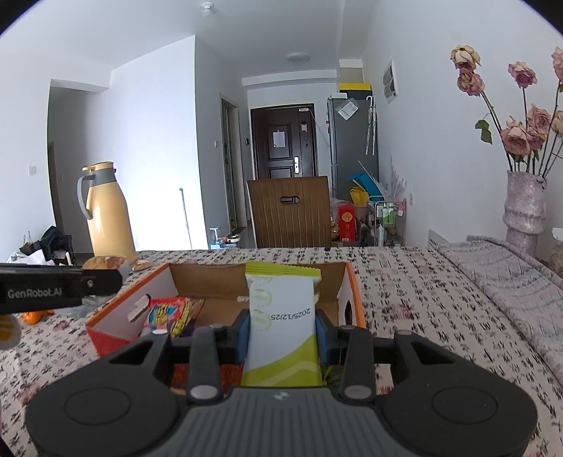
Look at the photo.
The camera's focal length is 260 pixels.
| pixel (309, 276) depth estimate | 15.7 cm |
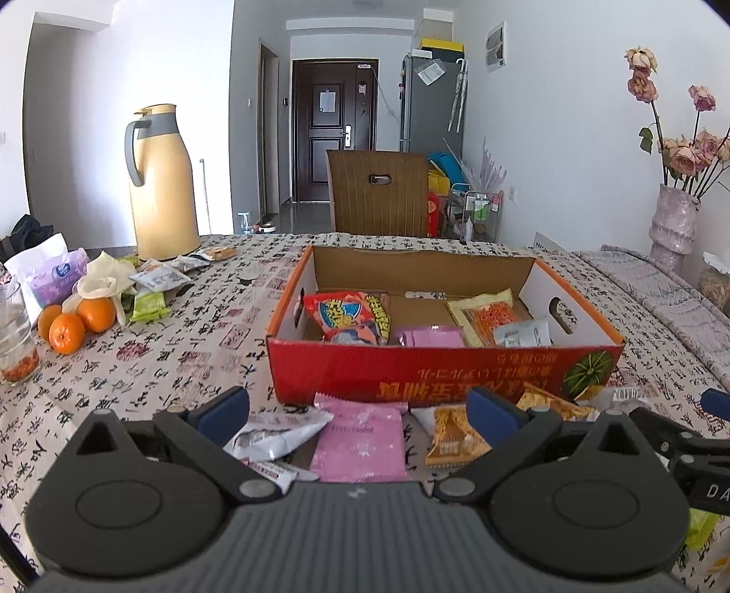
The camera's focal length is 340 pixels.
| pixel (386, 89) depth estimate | 393.4 cm |
